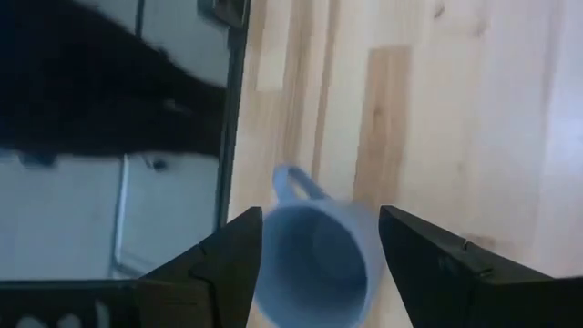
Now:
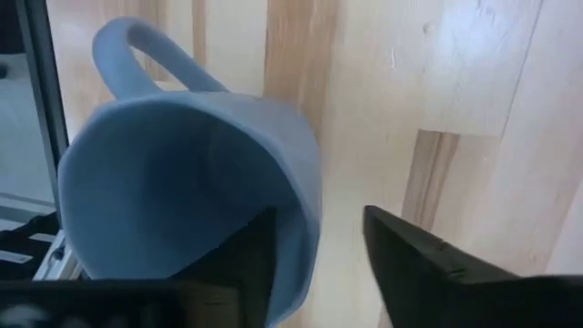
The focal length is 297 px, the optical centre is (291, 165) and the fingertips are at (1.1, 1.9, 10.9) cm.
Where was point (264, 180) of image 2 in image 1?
[345, 256]
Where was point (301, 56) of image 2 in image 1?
[378, 177]
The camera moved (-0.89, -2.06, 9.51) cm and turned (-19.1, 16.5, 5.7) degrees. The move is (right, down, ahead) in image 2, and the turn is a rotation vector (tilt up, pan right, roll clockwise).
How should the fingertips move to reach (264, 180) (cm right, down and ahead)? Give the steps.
Same point in image 1: (345, 256)
Lens distortion: small
With the camera's turn undone = (345, 256) rotated by (19.1, -16.5, -5.7) degrees = (261, 152)
Parallax in y = 152 - 180 = -28 px
Pixels from centre = 152 - 165 = -13 px
Depth = (focal length × move down - pixels from centre × move ahead) / parallax = (297 × (-2.06) - (-13) × 9.51) / (-28) = (-611.82 - (-123.63)) / (-28) = -488.19 / (-28) = 17.4 cm
Right of the camera = (x - centre x) × depth / focal length = (264 - 291) × 17.4 / 297 = -1.6 cm
Down from the camera = (y - centre y) × depth / focal length = (180 - 165) × 17.4 / 297 = 0.9 cm
Offset = (right, down, depth) - fingertips = (-1.6, 0.9, 17.4) - (1.1, 1.9, 10.9) = (-2.7, -1.0, 6.5) cm
Between the fingers? no
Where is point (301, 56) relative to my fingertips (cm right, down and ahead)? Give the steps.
Same point in image 1: (378, 177)
Lens distortion: small
With the camera's turn undone = (378, 177) rotated by (19.1, -16.5, -5.7) degrees = (287, 72)
Parallax in y = 72 - 56 = 16 px
Pixels from centre = 72 - 165 = -93 px
Depth = (focal length × move down - pixels from centre × move ahead) / parallax = (297 × (-2.06) - (-93) × 9.51) / 16 = (-611.82 - (-884.43)) / 16 = 272.61 / 16 = 17.0 cm
Right of the camera = (x - centre x) × depth / focal length = (301 - 291) × 17.0 / 297 = 0.6 cm
Down from the camera = (y - centre y) × depth / focal length = (56 - 165) × 17.0 / 297 = -6.2 cm
Offset = (right, down, depth) - fingertips = (0.6, -6.2, 17.0) - (1.1, 1.9, 10.9) = (-0.5, -8.1, 6.1) cm
Between the fingers? no
